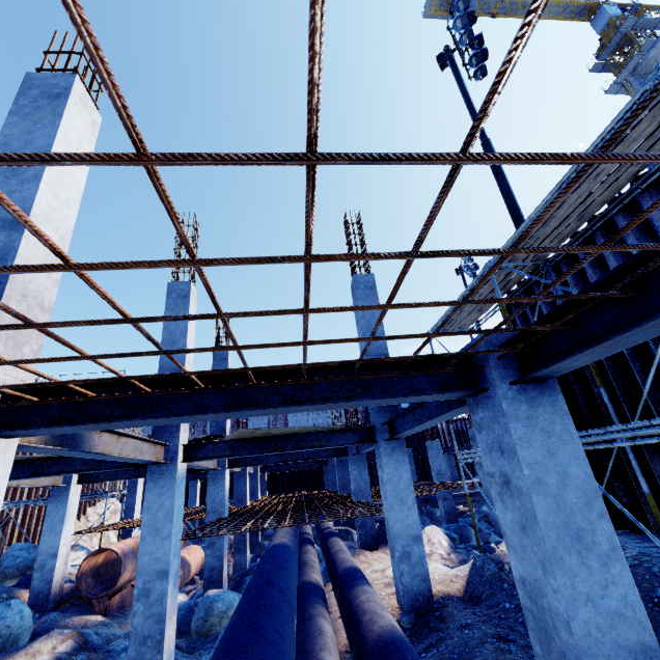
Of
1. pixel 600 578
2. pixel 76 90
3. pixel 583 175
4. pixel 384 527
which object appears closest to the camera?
pixel 583 175

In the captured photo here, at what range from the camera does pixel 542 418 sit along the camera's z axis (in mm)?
2946

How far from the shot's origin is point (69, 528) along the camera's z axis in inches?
426

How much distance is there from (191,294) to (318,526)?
34.3ft

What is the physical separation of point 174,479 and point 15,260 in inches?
211

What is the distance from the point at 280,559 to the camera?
4884mm

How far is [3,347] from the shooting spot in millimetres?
2983

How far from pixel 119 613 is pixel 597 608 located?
13.6 metres

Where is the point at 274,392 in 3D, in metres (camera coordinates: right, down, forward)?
(-0.52, 0.59, 3.13)

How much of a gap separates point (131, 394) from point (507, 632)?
659cm

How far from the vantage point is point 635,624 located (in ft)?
7.81

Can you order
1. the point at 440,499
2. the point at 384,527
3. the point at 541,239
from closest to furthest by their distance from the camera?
the point at 541,239, the point at 384,527, the point at 440,499

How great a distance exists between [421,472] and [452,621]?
2675 cm

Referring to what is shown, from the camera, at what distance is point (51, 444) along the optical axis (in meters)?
3.90

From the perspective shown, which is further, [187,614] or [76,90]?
[187,614]

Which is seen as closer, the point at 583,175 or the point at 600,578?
the point at 583,175

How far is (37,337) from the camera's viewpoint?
11.1 ft

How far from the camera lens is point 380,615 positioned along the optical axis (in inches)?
167

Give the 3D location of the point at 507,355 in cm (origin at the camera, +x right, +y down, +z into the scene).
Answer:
(170, 24, 317)

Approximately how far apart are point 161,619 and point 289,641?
5008 mm

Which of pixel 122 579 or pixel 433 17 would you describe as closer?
pixel 122 579

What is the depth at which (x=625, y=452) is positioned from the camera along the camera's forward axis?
21.1 feet

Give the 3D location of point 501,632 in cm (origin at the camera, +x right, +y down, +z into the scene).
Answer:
(271, 476, 523)
